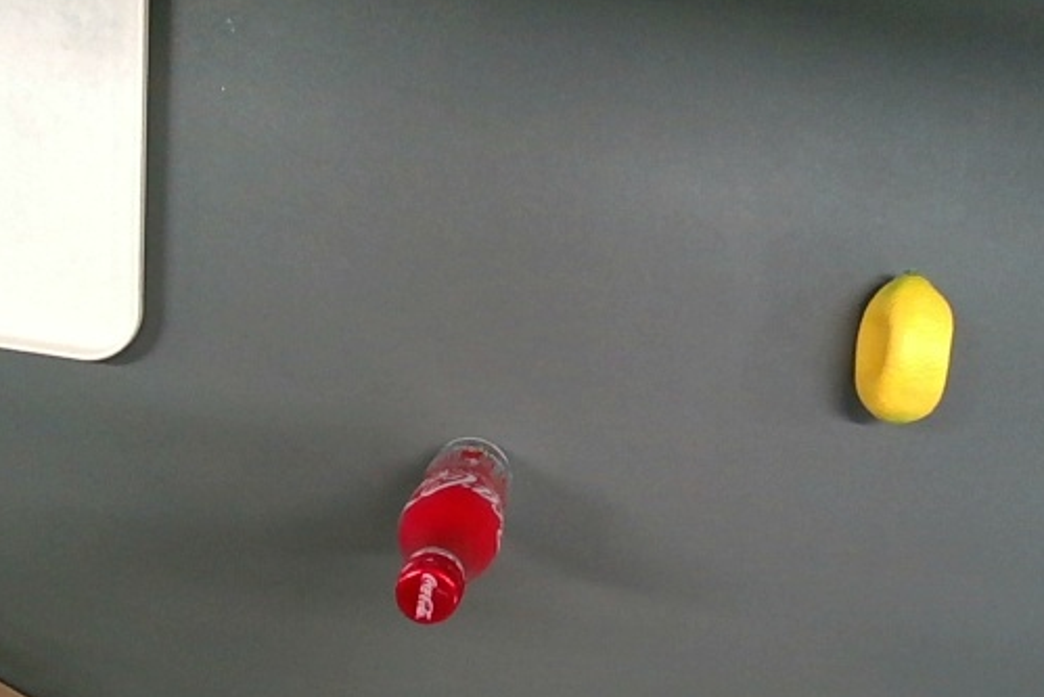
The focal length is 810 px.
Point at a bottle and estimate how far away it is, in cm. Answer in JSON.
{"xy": [452, 520], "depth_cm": 38.0}
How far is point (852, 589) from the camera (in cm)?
54.1
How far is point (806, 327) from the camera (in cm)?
49.5
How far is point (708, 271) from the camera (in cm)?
48.6
